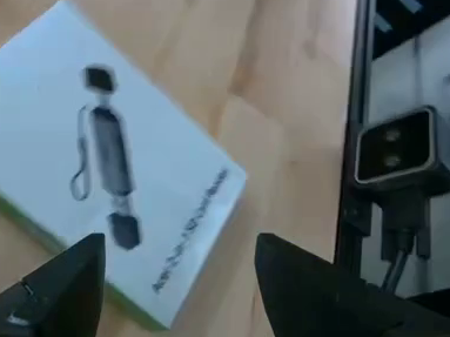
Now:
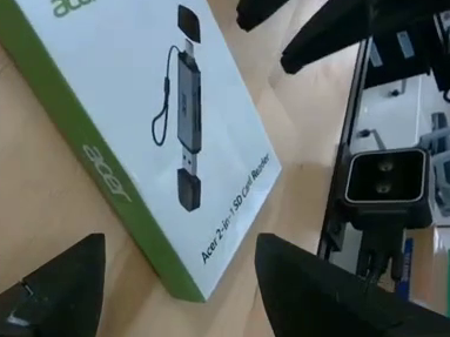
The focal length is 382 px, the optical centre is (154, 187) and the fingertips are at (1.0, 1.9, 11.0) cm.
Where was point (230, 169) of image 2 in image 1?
[176, 197]
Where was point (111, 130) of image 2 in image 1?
[26, 202]
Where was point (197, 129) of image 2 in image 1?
[126, 172]
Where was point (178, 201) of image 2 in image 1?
[113, 244]
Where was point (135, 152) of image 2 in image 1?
[56, 212]
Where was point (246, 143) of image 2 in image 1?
[192, 166]
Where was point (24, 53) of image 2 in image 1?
out of view
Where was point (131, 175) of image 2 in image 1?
[54, 234]
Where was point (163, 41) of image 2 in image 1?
[71, 108]
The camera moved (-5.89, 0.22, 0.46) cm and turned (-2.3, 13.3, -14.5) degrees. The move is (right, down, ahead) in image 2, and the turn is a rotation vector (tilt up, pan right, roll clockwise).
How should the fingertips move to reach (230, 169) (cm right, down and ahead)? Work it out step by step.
In image 1: (176, 197)
Lens distortion: small
With the camera's turn undone = (176, 197) rotated by (2.3, -13.3, 14.5) degrees = (86, 176)
Parallax in x = 86 - 230 = -144 px
Pixels from centre = 86 - 154 = -68 px
Depth = (focal length * move right - pixels from centre * move ahead) / parallax = (382 * (-5.89) - (-68) * 0.46) / (-144) = (-2249.98 - (-31.28)) / (-144) = -2218.7 / (-144) = 15.4 cm
Right of the camera = (x - centre x) * depth / focal length = (230 - 154) * 15.4 / 382 = 3.1 cm
Down from the camera = (y - centre y) * depth / focal length = (169 - 187) * 15.4 / 382 = -0.7 cm
Offset = (right, down, depth) - fingertips = (3.1, -0.7, 15.4) - (1.0, 1.9, 11.0) = (2.1, -2.6, 4.4) cm
Between the fingers? no
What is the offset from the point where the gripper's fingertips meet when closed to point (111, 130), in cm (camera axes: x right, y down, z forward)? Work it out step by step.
In image 1: (26, 202)
Lens distortion: small
With the camera's turn undone = (26, 202) rotated by (2.3, -13.3, 14.5) degrees = (-80, 139)
Parallax in x = -80 - 111 = -191 px
Pixels from centre = -80 - 154 = -234 px
Depth = (focal length * move right - pixels from centre * move ahead) / parallax = (382 * (-5.89) - (-234) * 0.46) / (-191) = (-2249.98 - (-107.64)) / (-191) = -2142.34 / (-191) = 11.2 cm
Right of the camera = (x - centre x) * depth / focal length = (111 - 154) * 11.2 / 382 = -1.3 cm
Down from the camera = (y - centre y) * depth / focal length = (130 - 187) * 11.2 / 382 = -1.7 cm
Offset = (right, down, depth) - fingertips = (-1.3, -1.7, 11.2) - (1.0, 1.9, 11.0) = (-2.3, -3.6, 0.2) cm
Between the fingers? no
